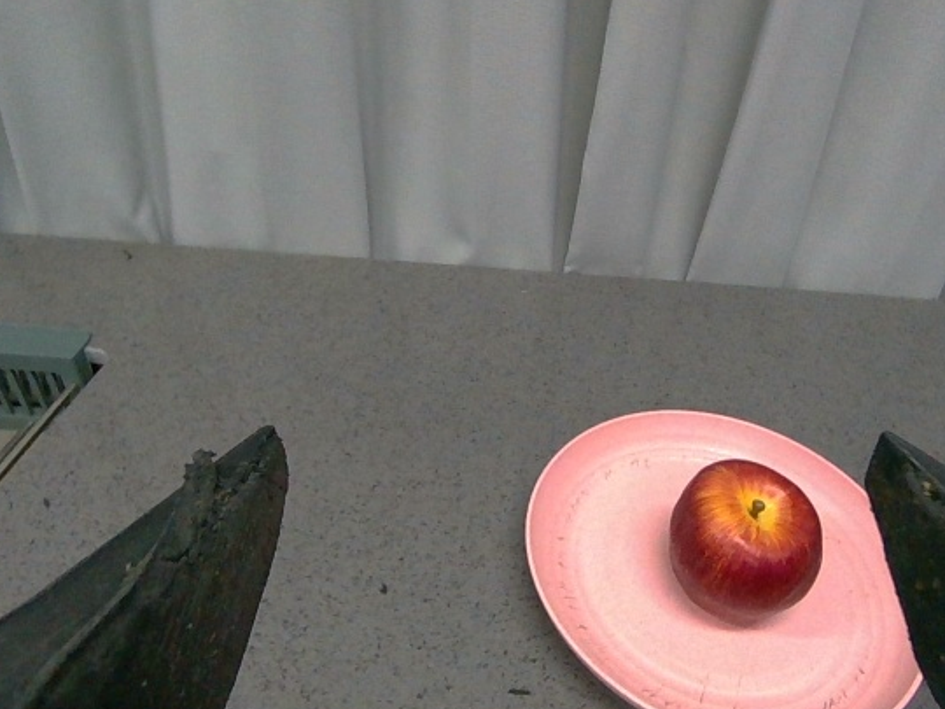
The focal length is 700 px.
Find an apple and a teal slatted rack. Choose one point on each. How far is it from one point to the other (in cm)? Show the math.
Apple: pixel (746, 529), depth: about 35.9 cm
Teal slatted rack: pixel (14, 375), depth: about 57.0 cm
Gap across the image: about 53.3 cm
Depth gap = 57.0 - 35.9 = 21.1 cm
Straight-line distance = sqrt(gap across the image^2 + depth gap^2) = sqrt(53.3^2 + 21.1^2) = 57.3 cm
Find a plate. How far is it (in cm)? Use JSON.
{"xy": [828, 669], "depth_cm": 36.7}
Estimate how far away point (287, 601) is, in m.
0.39
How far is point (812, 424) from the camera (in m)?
0.55
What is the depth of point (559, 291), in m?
0.69
